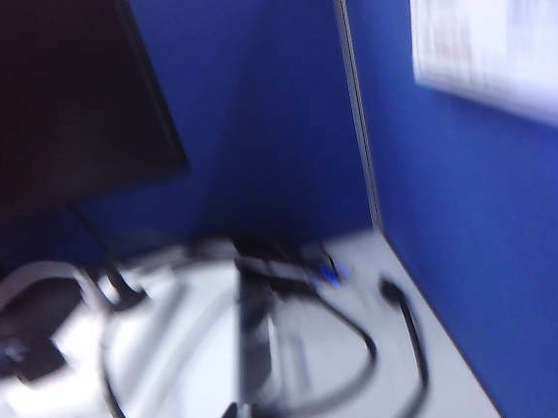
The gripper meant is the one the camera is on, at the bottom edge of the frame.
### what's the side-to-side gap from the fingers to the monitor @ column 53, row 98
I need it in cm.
20 cm to the left.

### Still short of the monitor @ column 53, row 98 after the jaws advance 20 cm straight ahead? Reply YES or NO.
YES.

